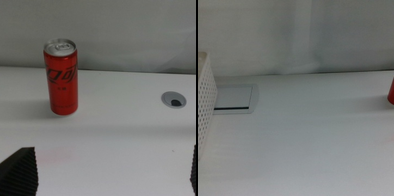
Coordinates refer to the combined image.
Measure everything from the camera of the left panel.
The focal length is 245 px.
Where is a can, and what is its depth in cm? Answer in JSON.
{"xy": [61, 77], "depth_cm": 42.7}
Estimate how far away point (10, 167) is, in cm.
9.3
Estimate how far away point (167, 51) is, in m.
0.645
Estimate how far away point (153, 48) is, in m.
0.631
